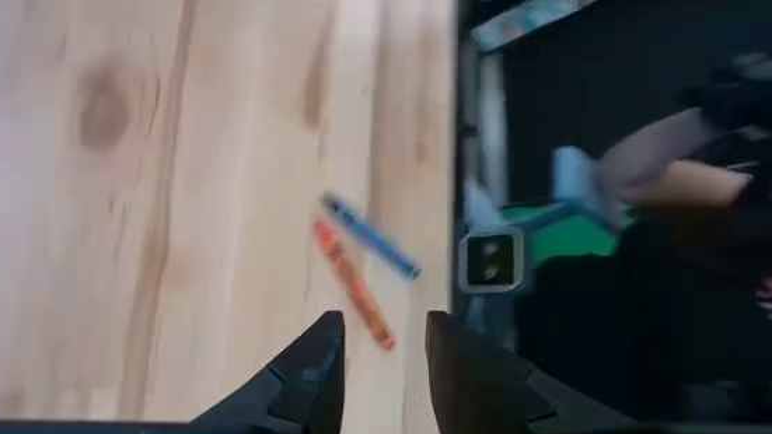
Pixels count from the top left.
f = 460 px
Q1. left shift needed to align gripper with the blue crayon at pixel column 343, row 214? Answer yes or no.
A1. yes

Q2. how far left-right is the orange-red crayon at pixel column 325, row 235 relative to the hand
Answer in inches.
A2. left: 0.9 inches

Q3. Estimate depth: the orange-red crayon at pixel column 325, row 235. Answer in inches.
A3. 10.2 inches

Q4. Looking down the gripper's axis, how far ahead of the tips is the blue crayon at pixel column 343, row 214, in inches?
A4. 6.5 inches

